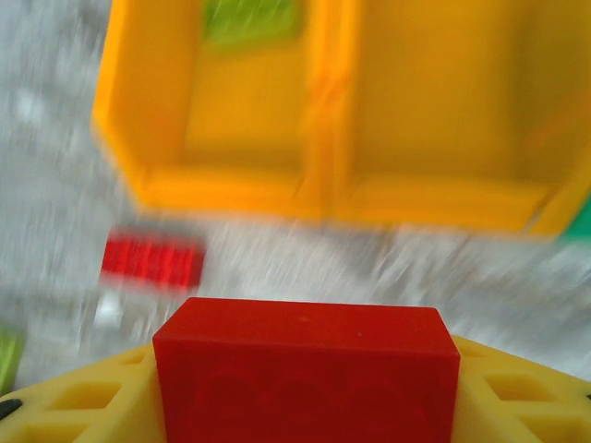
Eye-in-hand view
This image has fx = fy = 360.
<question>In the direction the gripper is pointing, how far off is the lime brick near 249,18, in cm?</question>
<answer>20.1 cm</answer>
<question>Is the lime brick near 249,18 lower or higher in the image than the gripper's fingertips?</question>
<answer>higher</answer>
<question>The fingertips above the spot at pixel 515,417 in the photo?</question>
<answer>yes</answer>
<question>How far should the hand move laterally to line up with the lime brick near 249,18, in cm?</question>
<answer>3.1 cm to the left</answer>
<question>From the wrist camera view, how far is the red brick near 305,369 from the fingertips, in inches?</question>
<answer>1.2 in</answer>
